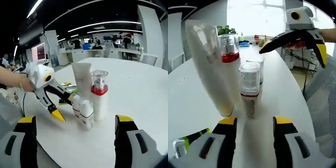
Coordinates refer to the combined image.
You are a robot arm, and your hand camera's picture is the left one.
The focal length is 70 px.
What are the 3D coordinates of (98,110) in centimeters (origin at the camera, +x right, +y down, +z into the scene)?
(4.2, 7.5, 20.3)

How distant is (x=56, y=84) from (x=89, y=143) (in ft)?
0.750

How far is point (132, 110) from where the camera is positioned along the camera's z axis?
245mm

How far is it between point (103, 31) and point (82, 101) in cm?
601.0

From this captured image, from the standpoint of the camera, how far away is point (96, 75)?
0.170 m

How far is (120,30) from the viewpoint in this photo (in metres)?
3.915

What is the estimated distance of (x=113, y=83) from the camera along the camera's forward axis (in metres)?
0.435

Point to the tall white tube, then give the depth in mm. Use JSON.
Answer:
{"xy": [82, 77], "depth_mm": 201}

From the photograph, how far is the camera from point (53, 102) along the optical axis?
0.352m

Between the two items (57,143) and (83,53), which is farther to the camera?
(83,53)

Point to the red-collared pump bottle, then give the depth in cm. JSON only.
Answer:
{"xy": [98, 94], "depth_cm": 17.6}

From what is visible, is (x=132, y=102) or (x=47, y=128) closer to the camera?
(x=47, y=128)

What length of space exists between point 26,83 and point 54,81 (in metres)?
0.106

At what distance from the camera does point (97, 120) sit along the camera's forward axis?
237 mm

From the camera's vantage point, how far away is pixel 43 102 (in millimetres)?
196

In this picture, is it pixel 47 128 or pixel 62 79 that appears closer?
pixel 47 128

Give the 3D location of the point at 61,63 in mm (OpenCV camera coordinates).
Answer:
(-1168, -1081, 3735)

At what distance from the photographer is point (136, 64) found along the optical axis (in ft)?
2.348

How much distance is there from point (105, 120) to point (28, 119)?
0.778ft
